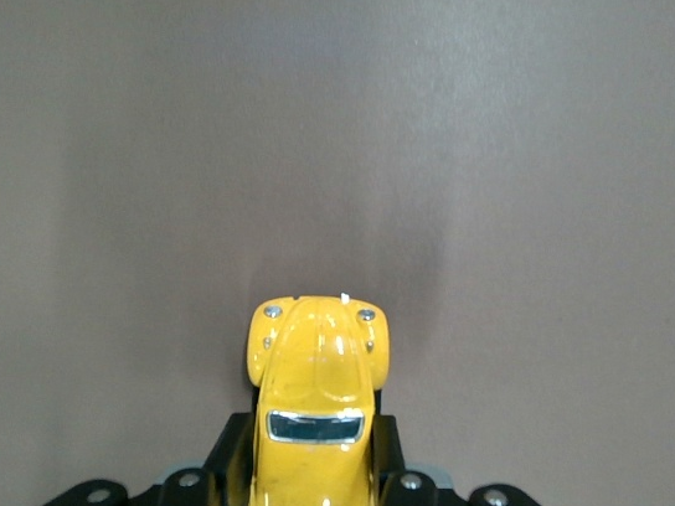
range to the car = 14.0 cm
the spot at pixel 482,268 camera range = 17.6 cm
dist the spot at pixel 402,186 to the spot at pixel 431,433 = 9.2 cm
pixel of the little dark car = No little dark car visible
